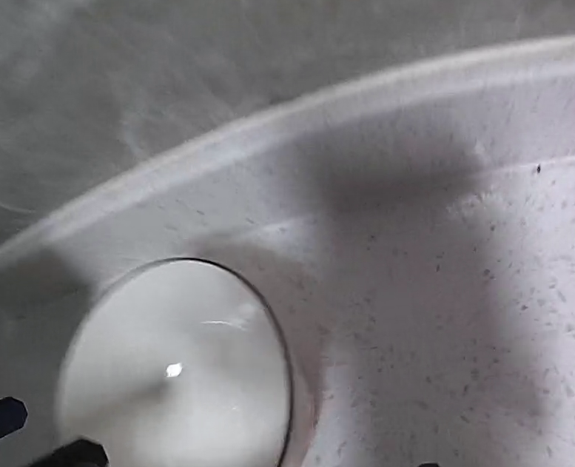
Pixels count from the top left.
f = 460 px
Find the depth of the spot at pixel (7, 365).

29.0 cm or so.

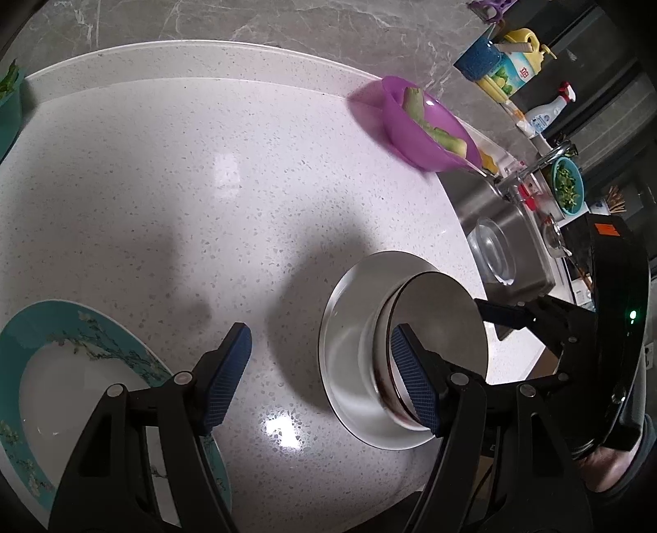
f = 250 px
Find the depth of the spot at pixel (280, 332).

17.9 cm or so.

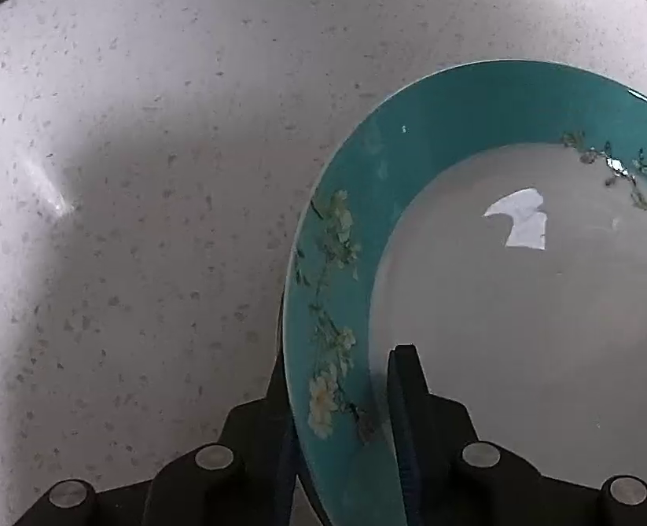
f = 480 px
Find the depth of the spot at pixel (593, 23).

21.4 cm or so.

